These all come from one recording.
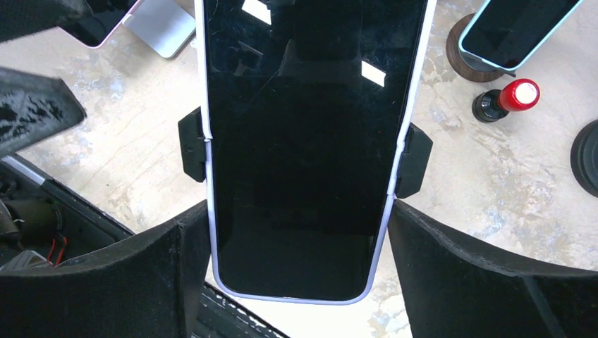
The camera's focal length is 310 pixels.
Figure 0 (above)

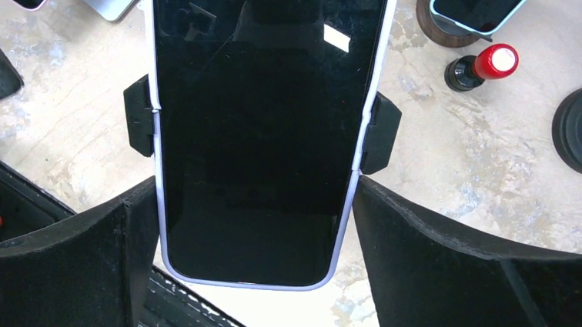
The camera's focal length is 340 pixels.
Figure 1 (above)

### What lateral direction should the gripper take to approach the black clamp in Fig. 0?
left

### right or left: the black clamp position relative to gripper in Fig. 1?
left

